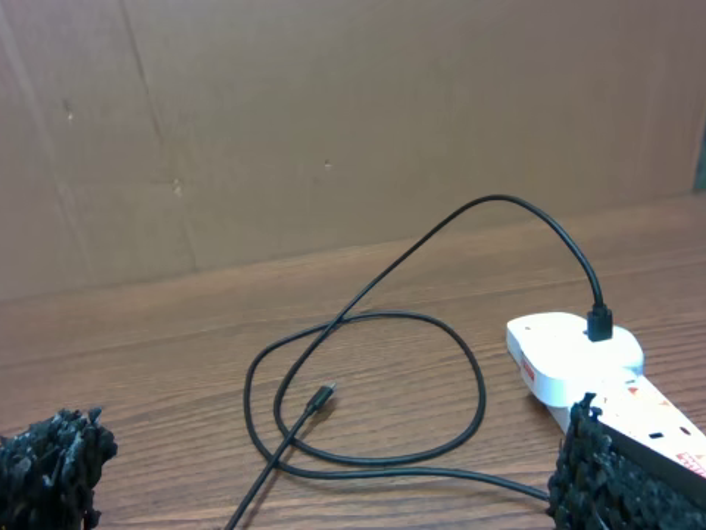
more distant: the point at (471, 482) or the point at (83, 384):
the point at (83, 384)
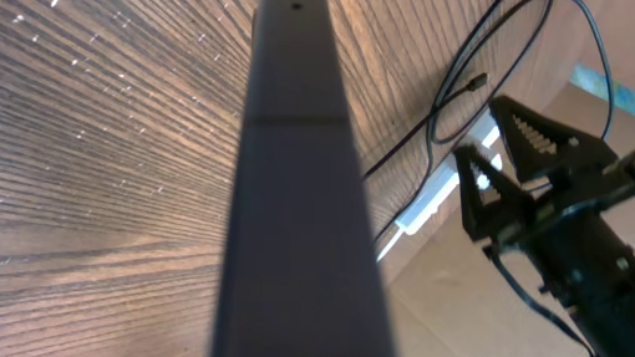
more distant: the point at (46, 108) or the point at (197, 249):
the point at (197, 249)
